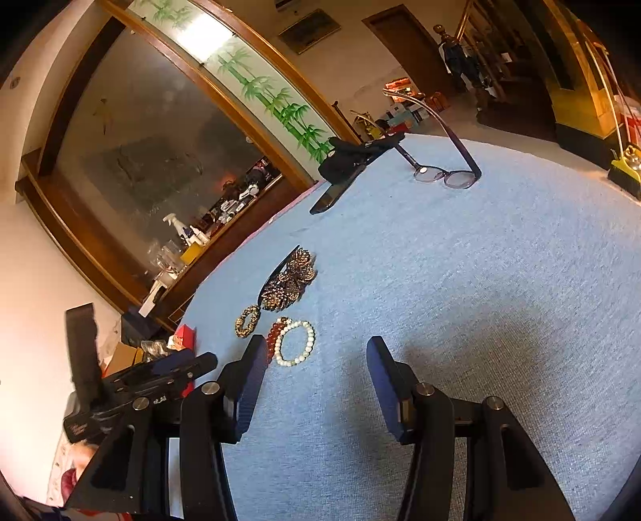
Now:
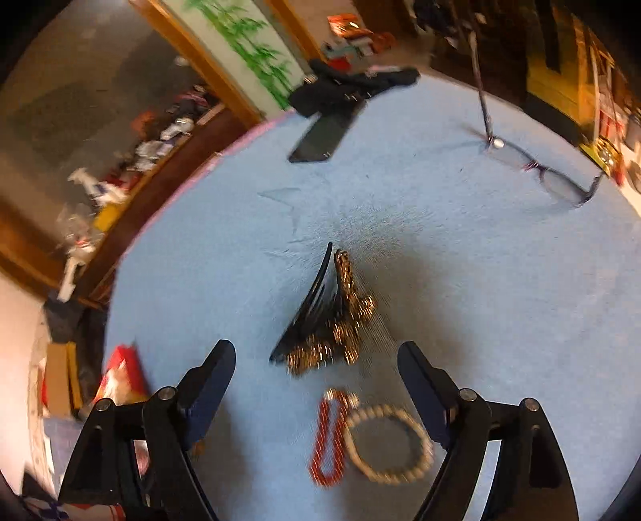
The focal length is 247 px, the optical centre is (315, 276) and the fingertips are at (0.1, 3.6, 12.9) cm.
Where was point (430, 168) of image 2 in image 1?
[377, 200]
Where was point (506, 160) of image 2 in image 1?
[426, 179]
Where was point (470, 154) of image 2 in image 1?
[402, 184]
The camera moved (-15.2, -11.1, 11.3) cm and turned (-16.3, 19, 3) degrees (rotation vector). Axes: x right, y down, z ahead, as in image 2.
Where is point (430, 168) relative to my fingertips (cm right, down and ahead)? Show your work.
Match in image 1: (377, 200)
Lens distortion: too large to triangulate
Depth by eye ~ 21.8 cm
Right of the camera ~ 11.9 cm
Down from the camera ~ -11.3 cm
From the fingertips = (right, down, depth) - fingertips = (11.9, -11.3, 21.8) - (0.1, 3.6, 12.9) = (11.8, -14.9, 8.9) cm
Between the fingers? no
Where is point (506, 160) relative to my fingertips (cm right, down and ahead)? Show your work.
Match in image 1: (426, 179)
Lens distortion: too large to triangulate
Depth by eye ~ 17.6 cm
Right of the camera ~ 19.8 cm
Down from the camera ~ -12.0 cm
From the fingertips = (right, down, depth) - fingertips = (19.8, -12.0, 17.6) - (0.1, 3.6, 12.9) = (19.7, -15.6, 4.7) cm
Between the fingers? no
